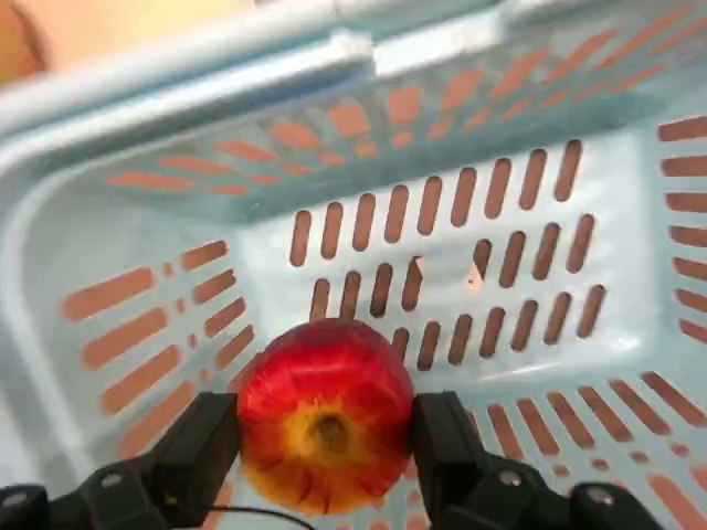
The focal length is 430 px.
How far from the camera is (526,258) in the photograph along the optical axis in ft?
0.902

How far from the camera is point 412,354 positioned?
0.295 m

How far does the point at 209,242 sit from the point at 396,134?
124mm

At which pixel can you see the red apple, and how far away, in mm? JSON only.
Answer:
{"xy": [325, 414], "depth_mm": 128}

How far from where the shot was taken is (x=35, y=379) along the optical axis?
5.28 inches

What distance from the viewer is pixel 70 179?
12.4 centimetres

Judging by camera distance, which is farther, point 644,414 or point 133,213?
point 644,414

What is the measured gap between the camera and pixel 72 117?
104 millimetres

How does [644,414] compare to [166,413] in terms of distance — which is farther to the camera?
[644,414]

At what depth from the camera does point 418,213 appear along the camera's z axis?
0.274 m

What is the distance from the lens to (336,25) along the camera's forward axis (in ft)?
0.312

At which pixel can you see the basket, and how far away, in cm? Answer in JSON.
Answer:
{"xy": [497, 276], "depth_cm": 27.9}

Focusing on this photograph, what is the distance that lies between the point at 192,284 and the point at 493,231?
0.183 m

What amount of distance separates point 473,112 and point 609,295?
16.7 cm

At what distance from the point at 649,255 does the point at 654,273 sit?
0.46 inches

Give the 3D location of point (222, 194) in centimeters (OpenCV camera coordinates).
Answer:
(-7.4, -4.1, 23.5)

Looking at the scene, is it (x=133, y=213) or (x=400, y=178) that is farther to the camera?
(x=400, y=178)

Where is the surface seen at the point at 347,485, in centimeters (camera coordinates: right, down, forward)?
(-0.3, 6.6, 13.1)

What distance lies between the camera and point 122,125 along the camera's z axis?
4.12 inches
